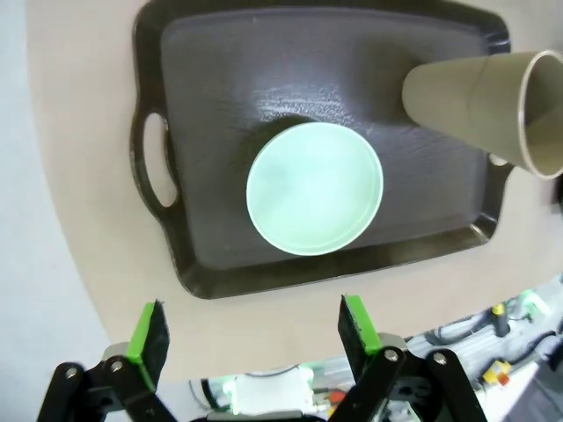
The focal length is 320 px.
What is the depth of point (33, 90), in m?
0.23
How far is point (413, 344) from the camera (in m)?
0.66
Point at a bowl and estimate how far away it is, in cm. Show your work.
Location: (314, 187)
Edges: (245, 189), (383, 189)
Apparent span = 383 - 245 = 138 px
Physical span ≈ 11.6 cm
Distance = focal length × physical span / apparent span = 320 × 11.6 / 138 = 26.9 cm
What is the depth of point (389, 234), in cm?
35.1
